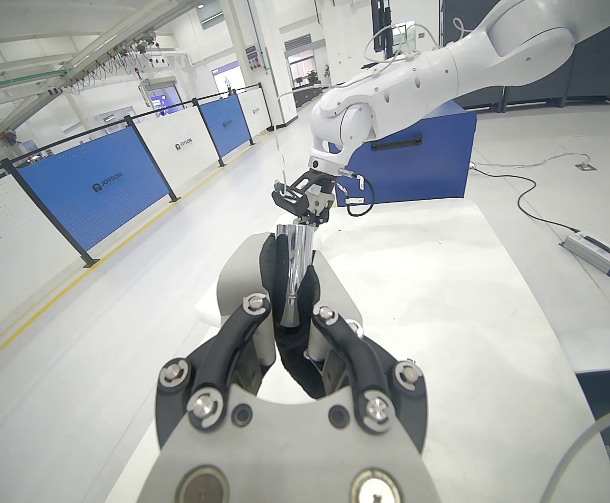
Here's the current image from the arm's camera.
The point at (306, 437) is 29 cm above the table.
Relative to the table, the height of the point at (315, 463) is 29 cm.
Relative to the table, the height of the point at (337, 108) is 32 cm.
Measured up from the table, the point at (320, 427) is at 29 cm.
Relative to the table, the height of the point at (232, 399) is 30 cm.
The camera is 36 cm above the table.
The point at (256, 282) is 29 cm above the table.
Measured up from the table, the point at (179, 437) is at 30 cm.
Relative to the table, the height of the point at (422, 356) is 0 cm.
